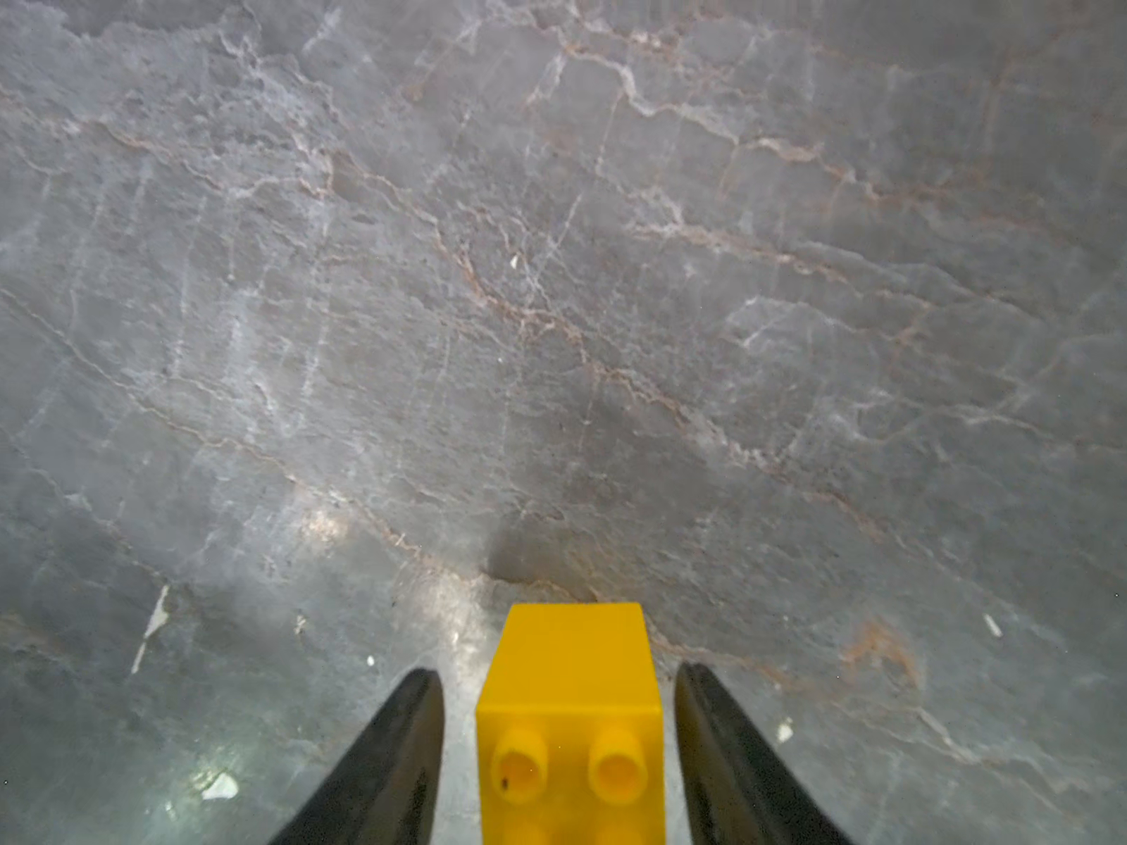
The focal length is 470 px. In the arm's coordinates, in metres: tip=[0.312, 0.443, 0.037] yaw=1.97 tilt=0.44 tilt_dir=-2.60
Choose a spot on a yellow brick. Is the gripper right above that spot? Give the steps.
Yellow brick: at (572, 652)
Where the gripper would land: (561, 690)
Offset right in the image ~ 0.002 m
Offset up in the image ~ 0.008 m
Image right, in the arm's axes = (cos(yaw), sin(yaw)) = (cos(1.97), sin(1.97)) = (-0.389, 0.921)
Image up, in the arm's axes = (-sin(yaw), cos(yaw)) = (-0.921, -0.389)
Move = offset right * image right + offset up * image up = 0.002 * (-0.389, 0.921) + 0.008 * (-0.921, -0.389) = (-0.008, -0.001) m
New position = tip + move = (0.312, 0.443) + (-0.008, -0.001) = (0.304, 0.442) m
Length of the move = sqrt((-0.008)**2 + (-0.001)**2) = 0.008 m
Lined up (within 0.02 m)? 0.008 < 0.02, so yes
